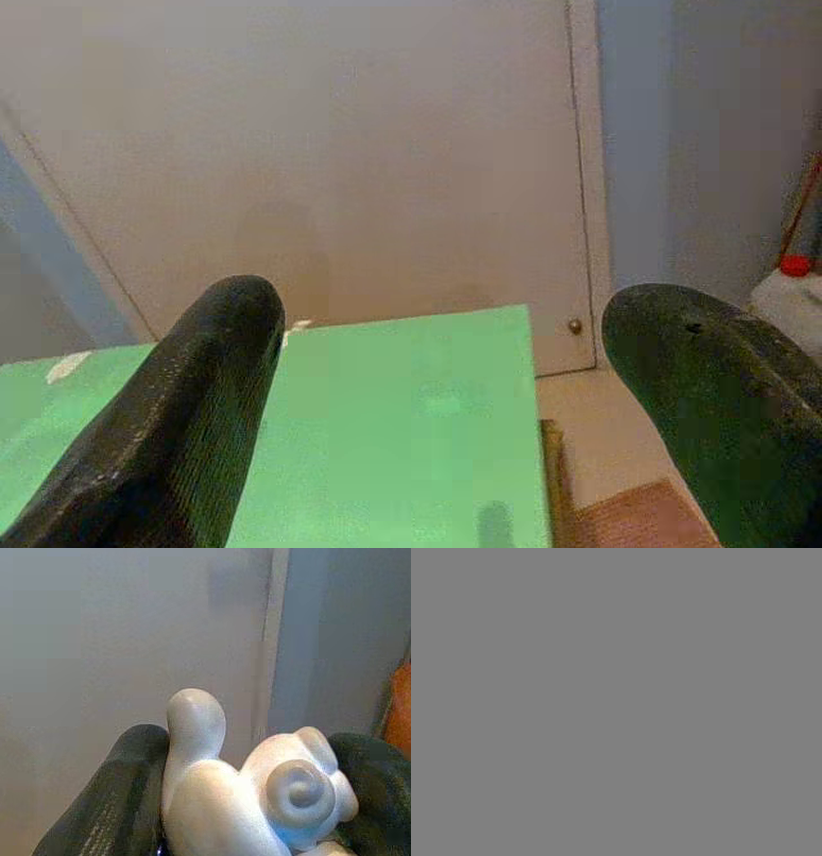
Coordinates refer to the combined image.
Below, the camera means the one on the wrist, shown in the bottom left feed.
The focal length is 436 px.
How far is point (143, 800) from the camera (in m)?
0.071
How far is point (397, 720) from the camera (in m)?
0.959
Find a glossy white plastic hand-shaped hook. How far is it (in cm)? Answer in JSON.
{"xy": [249, 833], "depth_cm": 7.1}
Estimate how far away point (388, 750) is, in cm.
8.3
